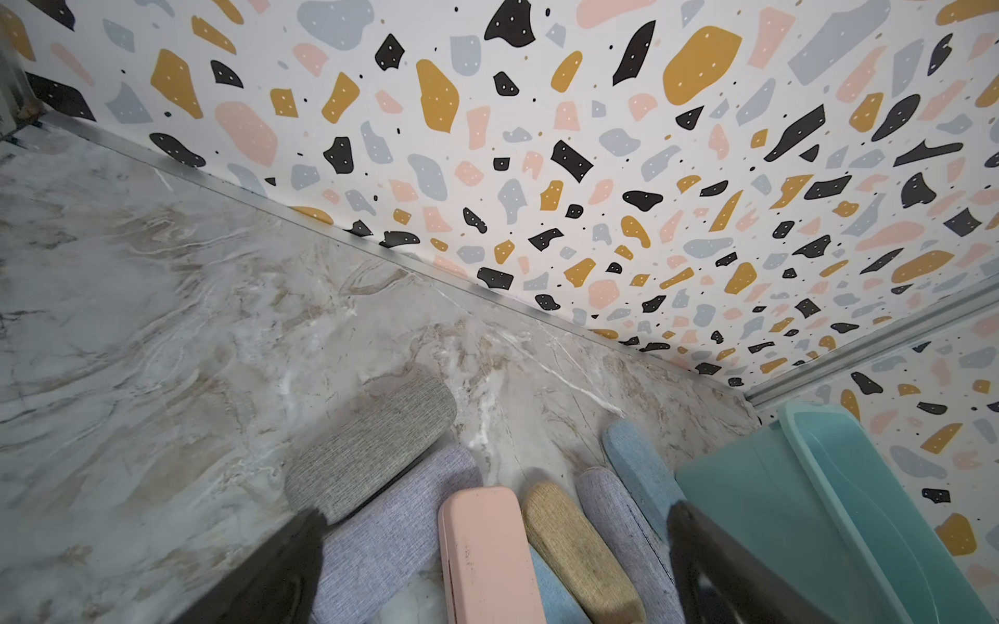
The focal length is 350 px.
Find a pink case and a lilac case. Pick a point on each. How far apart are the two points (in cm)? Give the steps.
Pink case: pixel (486, 550), depth ≈ 27.0 cm
Lilac case: pixel (399, 518), depth ≈ 27.4 cm
Offset across the image ≈ 7.1 cm
Depth offset = 27.4 - 27.0 = 0.4 cm
Distance = sqrt(offset across the image^2 + depth offset^2) = sqrt(7.1^2 + 0.4^2) = 7.1 cm
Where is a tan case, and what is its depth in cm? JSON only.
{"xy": [578, 550], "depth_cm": 33.5}
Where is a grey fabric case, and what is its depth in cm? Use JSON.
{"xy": [373, 437], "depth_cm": 29.4}
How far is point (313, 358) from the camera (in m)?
0.338
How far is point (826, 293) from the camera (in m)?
0.547
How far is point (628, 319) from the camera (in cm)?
59.9
